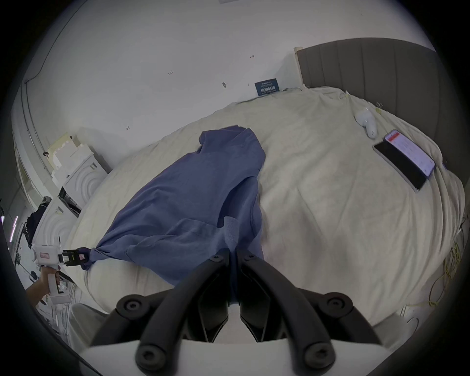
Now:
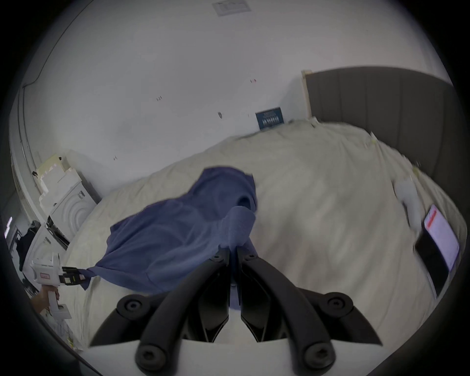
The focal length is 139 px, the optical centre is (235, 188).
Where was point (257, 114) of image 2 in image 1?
[256, 84]
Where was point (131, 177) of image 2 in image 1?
[142, 144]
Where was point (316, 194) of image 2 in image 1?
[292, 119]
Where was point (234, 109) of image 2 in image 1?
[236, 80]
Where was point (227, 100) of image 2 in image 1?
[229, 72]
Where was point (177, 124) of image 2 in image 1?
[186, 93]
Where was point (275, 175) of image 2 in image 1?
[265, 115]
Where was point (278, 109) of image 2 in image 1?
[274, 79]
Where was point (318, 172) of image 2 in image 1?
[296, 111]
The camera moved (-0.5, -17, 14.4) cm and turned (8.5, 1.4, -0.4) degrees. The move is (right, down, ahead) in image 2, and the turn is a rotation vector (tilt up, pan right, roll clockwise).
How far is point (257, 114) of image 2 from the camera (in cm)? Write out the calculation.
Match in image 1: (256, 84)
Lens distortion: too large to triangulate
Estimated depth ≈ 83.7 cm
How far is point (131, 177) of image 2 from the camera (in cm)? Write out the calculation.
Match in image 1: (142, 144)
Lens distortion: too large to triangulate
Estimated depth ≈ 103.0 cm
